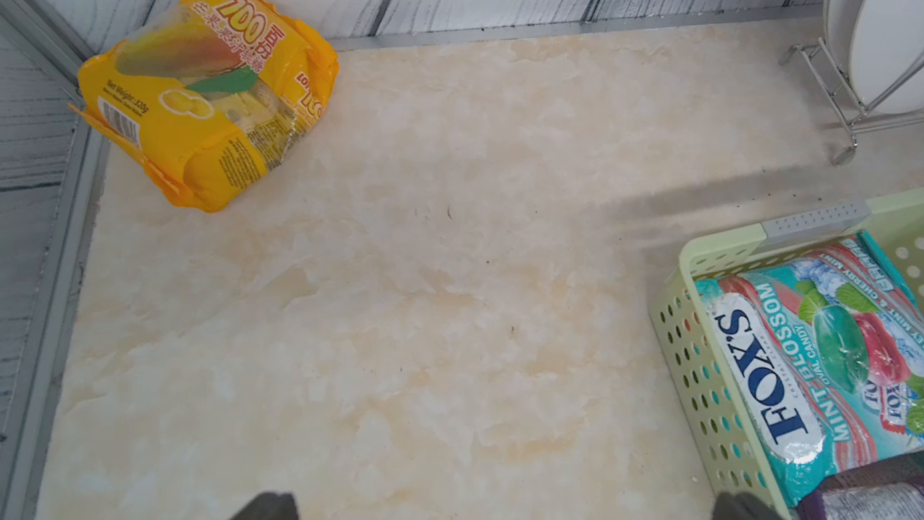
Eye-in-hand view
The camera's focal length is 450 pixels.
1. How far forward must the end effector still travel before its fingertips draw even with the basket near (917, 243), in centimeters?
23.3
2. Align with the basket: left or right?
right
